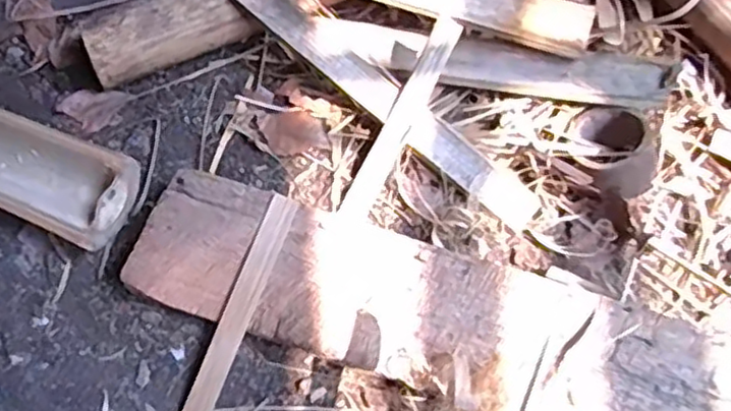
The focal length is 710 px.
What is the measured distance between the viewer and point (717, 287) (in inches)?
26.28

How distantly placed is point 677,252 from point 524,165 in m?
0.16

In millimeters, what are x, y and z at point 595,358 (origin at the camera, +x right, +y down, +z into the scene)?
(185, 124, 588)

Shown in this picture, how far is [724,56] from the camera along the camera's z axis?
2.258 ft

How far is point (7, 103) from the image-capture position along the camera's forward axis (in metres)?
0.72

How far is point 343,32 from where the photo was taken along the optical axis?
2.353 feet

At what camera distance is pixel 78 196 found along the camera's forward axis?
65.3 cm

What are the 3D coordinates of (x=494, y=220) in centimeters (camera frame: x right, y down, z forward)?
(11.9, 1.4, 66.8)

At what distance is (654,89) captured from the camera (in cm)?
66.6

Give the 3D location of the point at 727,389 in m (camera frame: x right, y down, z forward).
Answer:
(0.288, 0.147, 0.584)

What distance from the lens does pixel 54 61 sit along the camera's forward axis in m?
0.72

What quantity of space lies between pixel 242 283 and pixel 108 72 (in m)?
0.25

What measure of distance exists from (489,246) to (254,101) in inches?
10.56

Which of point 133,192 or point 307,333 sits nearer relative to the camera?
point 307,333

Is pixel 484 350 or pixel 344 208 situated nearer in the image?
pixel 484 350

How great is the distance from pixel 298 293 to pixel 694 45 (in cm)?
45.0

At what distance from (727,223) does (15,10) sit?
736mm

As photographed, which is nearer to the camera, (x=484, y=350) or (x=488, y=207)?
(x=484, y=350)

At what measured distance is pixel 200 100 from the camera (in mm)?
704

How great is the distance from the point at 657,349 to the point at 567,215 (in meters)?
0.14

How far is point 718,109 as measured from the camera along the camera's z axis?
0.71 m
